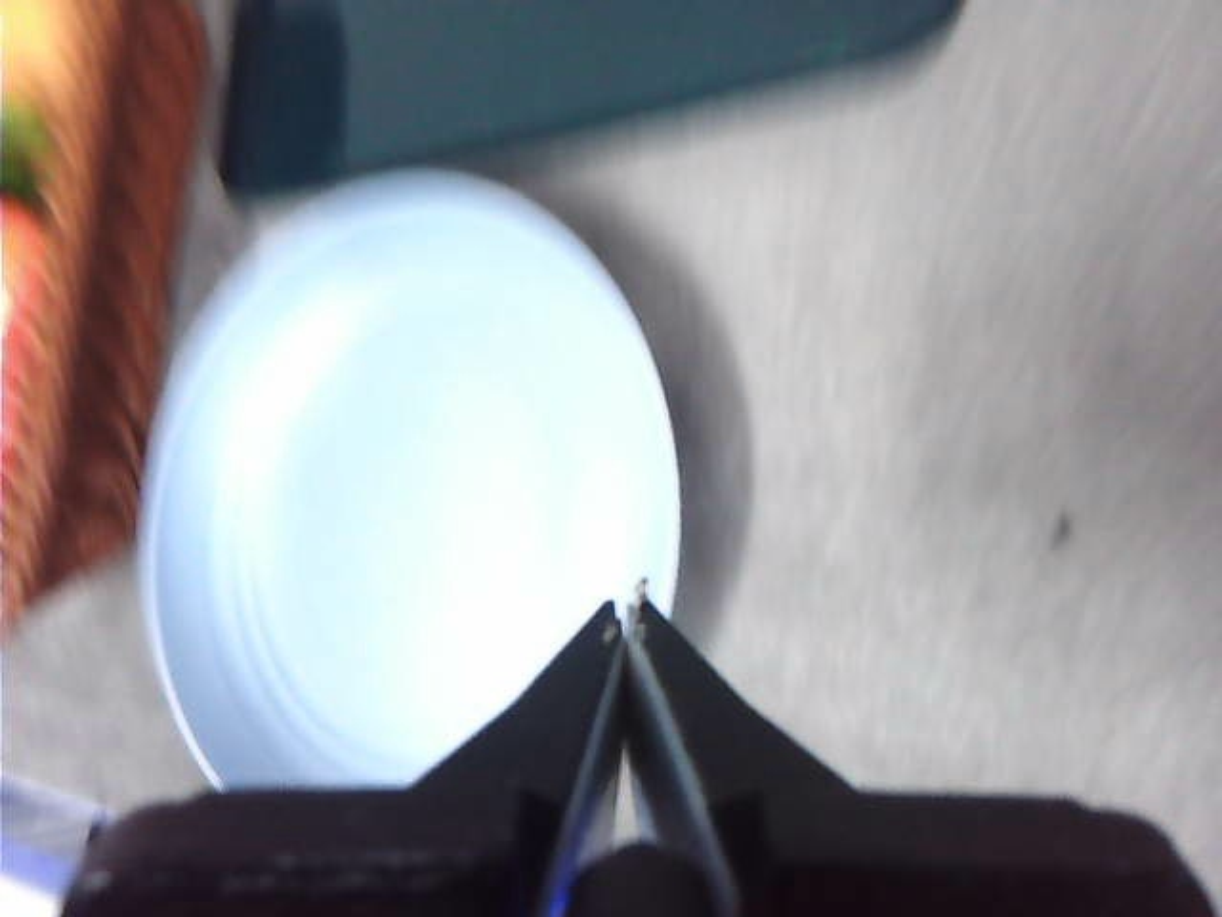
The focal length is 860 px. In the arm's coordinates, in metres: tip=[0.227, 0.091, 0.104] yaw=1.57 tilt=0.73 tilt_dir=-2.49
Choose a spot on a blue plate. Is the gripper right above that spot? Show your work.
Blue plate: at (403, 480)
Going straight down, the gripper lands at: (827, 646)
Offset right in the picture ≈ -0.131 m
Offset up in the picture ≈ 0.048 m
Picture right, in the arm's axes = (cos(yaw), sin(yaw)) = (cos(1.57), sin(1.57)) = (0.001, 1.000)
Picture up, in the arm's axes = (-sin(yaw), cos(yaw)) = (-1.000, 0.001)
Move = offset right × picture right + offset up × picture up = -0.131 × (0.001, 1.000) + 0.048 × (-1.000, 0.001) = (-0.048, -0.131) m
Target = tip + move = (0.227, 0.091) + (-0.048, -0.131) = (0.179, -0.040) m
Distance to move = √((-0.048)² + (-0.131)²) = 0.140 m
Lined up (within 0.02 m)? 0.140 ≥ 0.02, so no
